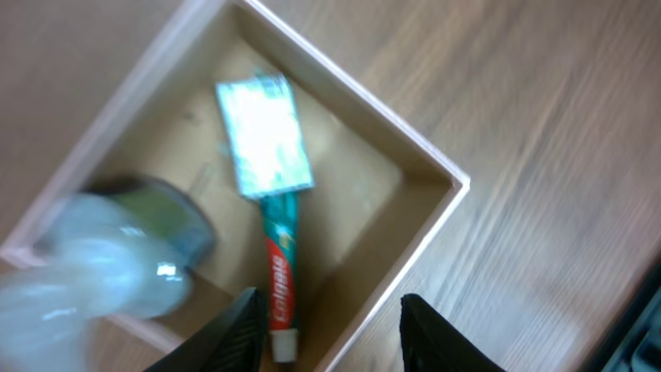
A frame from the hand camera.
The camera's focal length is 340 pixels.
Only counting the approach direction, the red-and-teal toothpaste tube is forward of the fingertip plane by 6.5 in.
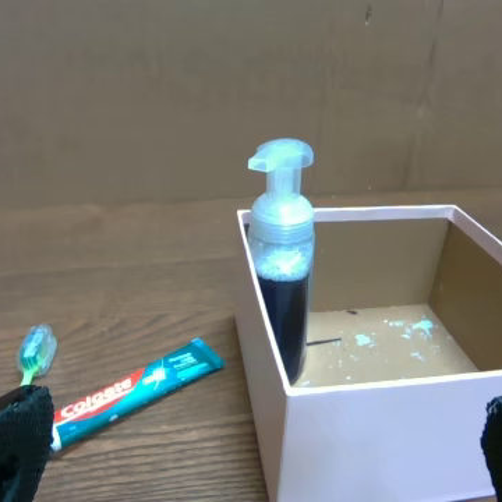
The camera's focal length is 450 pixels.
Only counting the approach direction, the box near (368, 437) is forward of the fingertip plane by 3.3 in.
